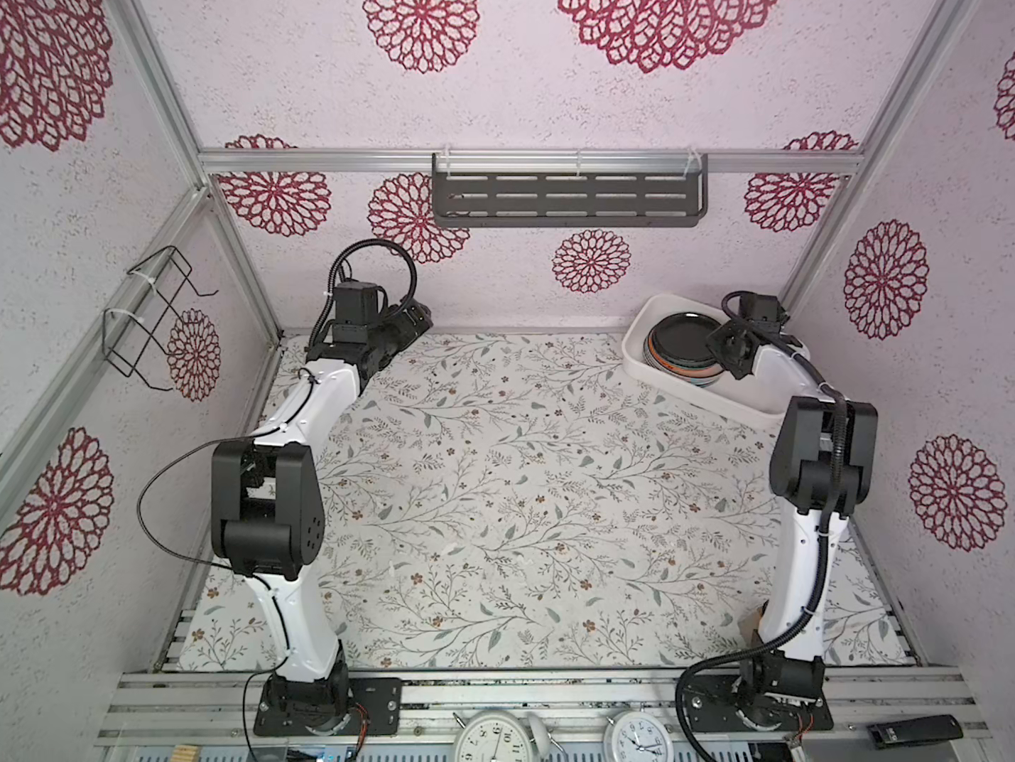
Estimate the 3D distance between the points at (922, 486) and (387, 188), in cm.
106.7
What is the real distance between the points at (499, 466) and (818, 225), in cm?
80.9
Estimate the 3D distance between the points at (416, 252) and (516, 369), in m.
0.333
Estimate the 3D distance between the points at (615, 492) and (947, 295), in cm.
61.1
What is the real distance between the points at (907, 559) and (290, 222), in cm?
128.0
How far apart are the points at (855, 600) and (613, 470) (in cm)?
43.3
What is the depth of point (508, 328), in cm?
129.0
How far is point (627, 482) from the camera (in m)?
0.995
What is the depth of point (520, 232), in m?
1.102
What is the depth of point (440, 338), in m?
1.242
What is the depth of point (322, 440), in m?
0.604
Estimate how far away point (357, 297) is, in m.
0.731
